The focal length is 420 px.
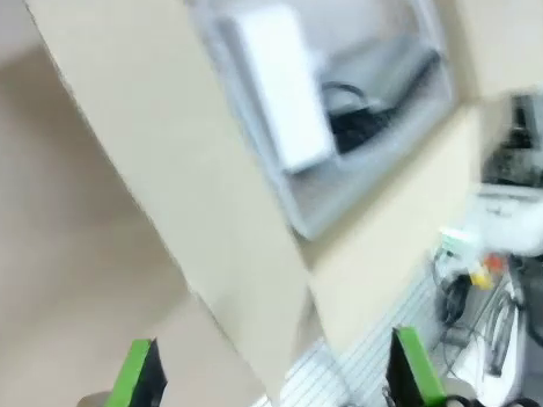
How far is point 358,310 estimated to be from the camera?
0.39 meters

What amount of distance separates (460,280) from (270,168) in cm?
86.8

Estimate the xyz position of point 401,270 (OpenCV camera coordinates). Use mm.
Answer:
(139, 71, 430)

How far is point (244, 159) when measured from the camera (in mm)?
258

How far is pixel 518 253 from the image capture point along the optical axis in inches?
30.26

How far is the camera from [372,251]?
0.38 m

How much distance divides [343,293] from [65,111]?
0.28m

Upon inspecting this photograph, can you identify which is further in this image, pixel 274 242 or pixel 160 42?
pixel 274 242

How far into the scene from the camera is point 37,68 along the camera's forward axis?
0.872ft

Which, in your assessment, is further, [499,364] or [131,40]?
[499,364]

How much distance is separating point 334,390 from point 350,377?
0.160ft

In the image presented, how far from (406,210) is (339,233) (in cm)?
8.8

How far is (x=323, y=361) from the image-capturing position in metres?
0.72

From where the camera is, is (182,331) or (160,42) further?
(182,331)

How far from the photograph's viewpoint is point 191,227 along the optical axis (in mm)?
225

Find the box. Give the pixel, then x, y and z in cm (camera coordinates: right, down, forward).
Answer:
(175, 165), at (-5.0, -2.0, 21.6)

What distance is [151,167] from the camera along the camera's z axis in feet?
0.67

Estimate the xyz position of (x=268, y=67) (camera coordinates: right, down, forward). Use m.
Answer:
(-0.002, -0.096, 0.288)
